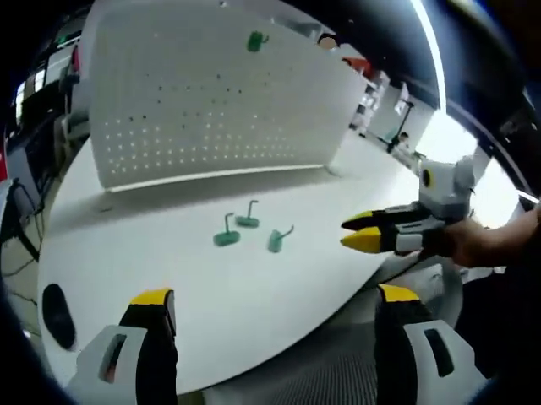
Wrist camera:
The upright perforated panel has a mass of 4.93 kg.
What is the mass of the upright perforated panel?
4.93 kg

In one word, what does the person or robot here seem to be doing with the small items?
Hanging

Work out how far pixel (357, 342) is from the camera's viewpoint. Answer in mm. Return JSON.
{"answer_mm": 202}

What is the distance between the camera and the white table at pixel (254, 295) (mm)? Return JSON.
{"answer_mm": 234}

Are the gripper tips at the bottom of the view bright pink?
No, they're yellow.

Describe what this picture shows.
A white table holds three small green hooks in front of an upright white board with holes, with yellow-tipped grippers around it and a person's hand holding one at the right.

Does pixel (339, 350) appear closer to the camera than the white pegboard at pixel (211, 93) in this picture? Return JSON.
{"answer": true}

